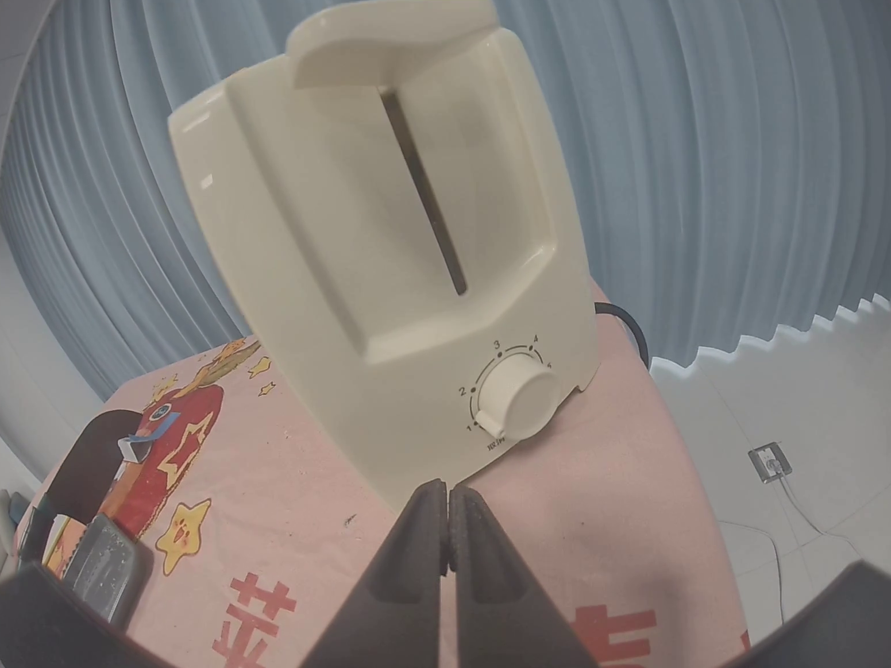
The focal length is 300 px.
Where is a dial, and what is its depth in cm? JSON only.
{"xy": [509, 403], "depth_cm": 9.4}
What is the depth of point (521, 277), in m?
0.102
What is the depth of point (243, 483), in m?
0.163
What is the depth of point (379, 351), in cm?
8.2
